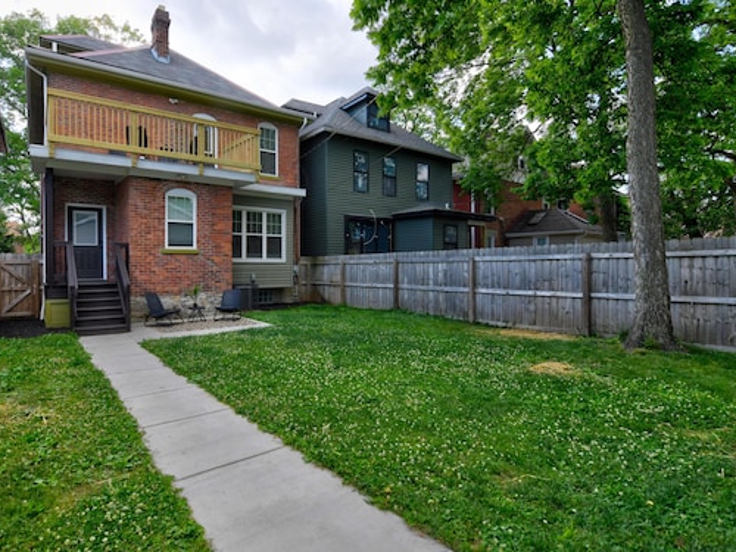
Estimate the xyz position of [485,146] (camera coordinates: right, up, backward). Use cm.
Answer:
(468, 527, -1727)

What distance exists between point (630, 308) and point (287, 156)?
11146 mm

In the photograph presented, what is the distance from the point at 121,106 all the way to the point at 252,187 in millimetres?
4447

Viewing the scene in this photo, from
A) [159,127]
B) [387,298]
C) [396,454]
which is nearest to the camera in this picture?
[396,454]

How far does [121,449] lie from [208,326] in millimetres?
6641

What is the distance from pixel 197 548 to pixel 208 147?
1135 cm

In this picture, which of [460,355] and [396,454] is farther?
[460,355]

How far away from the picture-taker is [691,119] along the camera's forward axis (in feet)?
32.4

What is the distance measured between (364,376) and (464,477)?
2.54 meters

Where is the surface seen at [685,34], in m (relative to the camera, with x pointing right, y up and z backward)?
(6.49, 4.98, -9.09)

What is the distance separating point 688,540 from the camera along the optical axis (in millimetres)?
2229

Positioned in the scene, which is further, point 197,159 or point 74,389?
point 197,159

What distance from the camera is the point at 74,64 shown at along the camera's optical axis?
9841 millimetres

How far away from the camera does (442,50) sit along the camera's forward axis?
942 cm

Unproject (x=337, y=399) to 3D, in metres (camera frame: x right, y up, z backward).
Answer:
(-0.33, -1.29, -4.28)

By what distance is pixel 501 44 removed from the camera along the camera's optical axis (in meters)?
11.5

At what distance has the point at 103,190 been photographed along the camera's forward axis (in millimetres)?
11112

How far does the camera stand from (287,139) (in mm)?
14508

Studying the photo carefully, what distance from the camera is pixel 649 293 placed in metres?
7.07

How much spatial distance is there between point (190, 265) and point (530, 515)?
10239 millimetres

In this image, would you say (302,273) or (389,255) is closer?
(389,255)

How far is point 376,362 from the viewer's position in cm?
598

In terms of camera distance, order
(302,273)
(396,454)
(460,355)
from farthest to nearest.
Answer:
(302,273)
(460,355)
(396,454)
